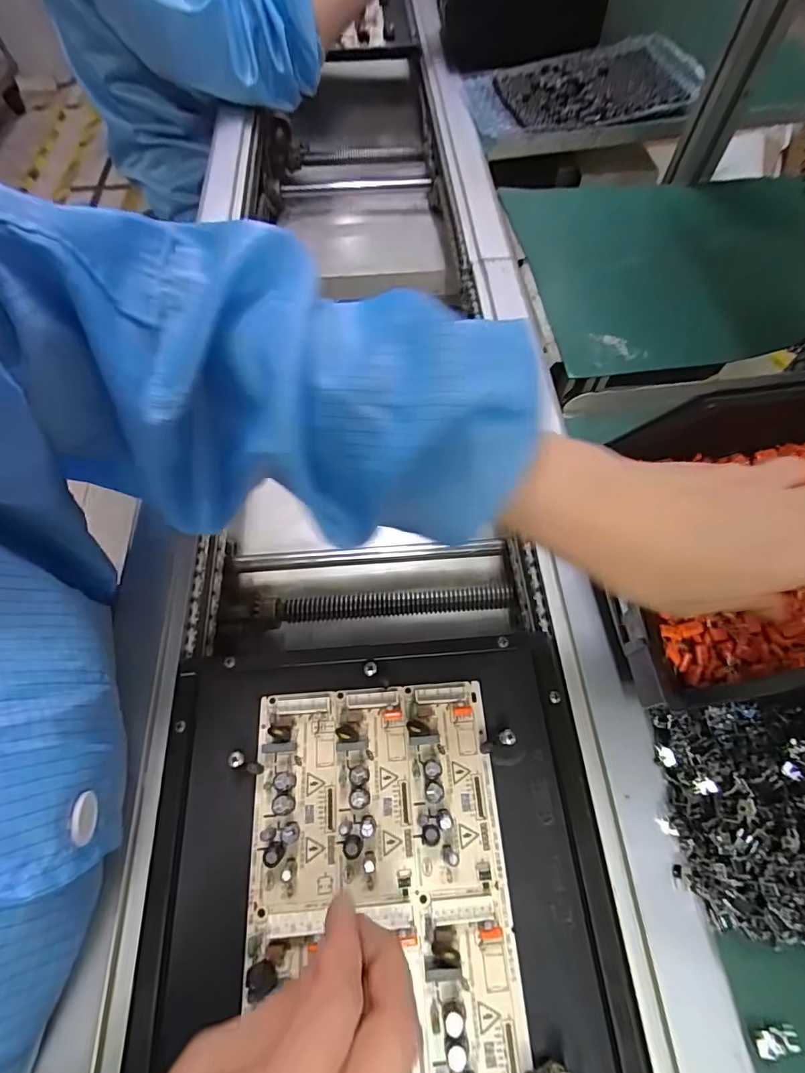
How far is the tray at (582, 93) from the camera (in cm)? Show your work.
Edge pixels: (467, 105), (704, 68)
Real size ≈ 28.2 cm
Size in the image = √((704 - 467)² + (105 - 68)²) = 240 px
Focal length ≈ 470 px
Depth = focal length · real size / size in the image = 470 · 28.2 / 240 = 55.2 cm
